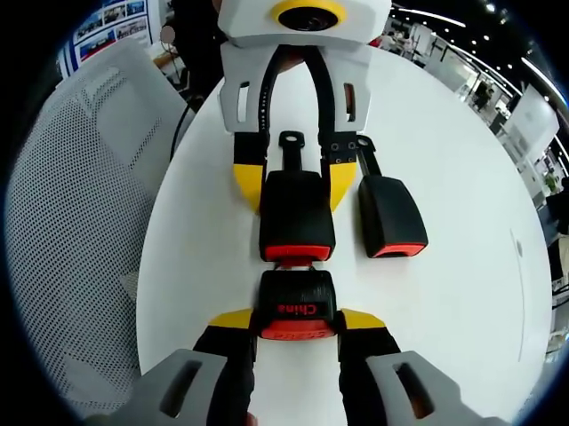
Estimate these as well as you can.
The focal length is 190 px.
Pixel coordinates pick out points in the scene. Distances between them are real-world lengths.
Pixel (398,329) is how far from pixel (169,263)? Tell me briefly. Straight line: 21.1cm.
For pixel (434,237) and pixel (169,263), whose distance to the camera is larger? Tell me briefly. pixel (434,237)
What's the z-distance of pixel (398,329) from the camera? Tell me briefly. About 12.4cm.
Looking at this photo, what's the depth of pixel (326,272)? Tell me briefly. Roughly 12.8cm from the viewpoint.
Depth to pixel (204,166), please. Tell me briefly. Maybe 19.1cm.
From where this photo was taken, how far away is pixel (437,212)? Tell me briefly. Pixel (437,212) sits about 18.0cm away.
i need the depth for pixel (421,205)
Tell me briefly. Looks like 18.3cm.
